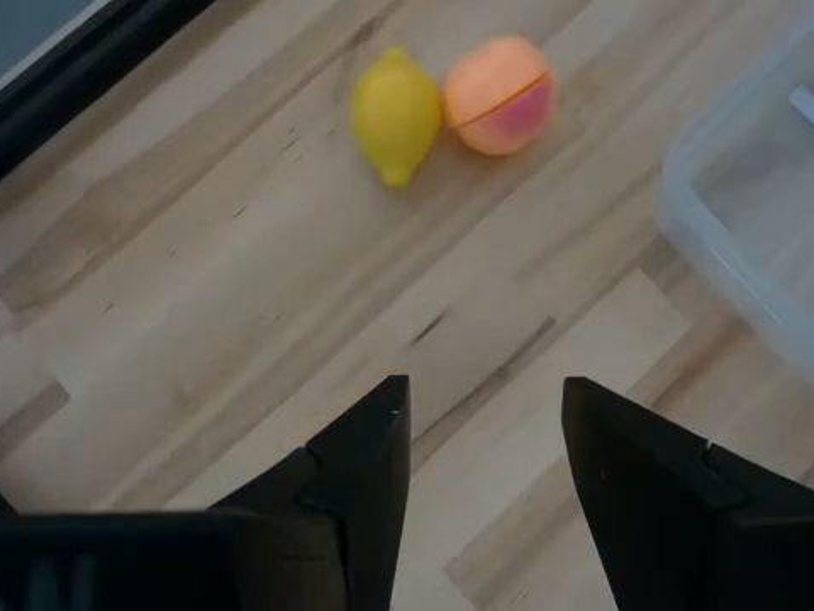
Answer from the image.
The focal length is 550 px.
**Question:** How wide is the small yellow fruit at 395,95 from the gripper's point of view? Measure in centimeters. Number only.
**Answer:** 4.5

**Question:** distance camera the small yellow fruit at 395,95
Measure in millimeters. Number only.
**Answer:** 244

